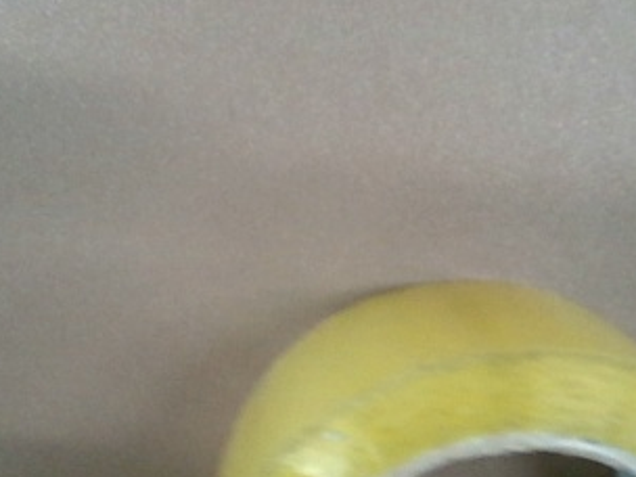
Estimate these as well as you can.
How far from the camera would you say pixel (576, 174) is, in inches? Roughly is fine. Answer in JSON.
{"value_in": 7}
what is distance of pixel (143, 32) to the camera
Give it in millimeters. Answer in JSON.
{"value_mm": 159}
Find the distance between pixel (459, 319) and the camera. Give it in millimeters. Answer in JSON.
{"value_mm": 141}
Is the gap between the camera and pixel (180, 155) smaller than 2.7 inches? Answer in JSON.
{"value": false}
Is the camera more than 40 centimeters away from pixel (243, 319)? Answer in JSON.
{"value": false}
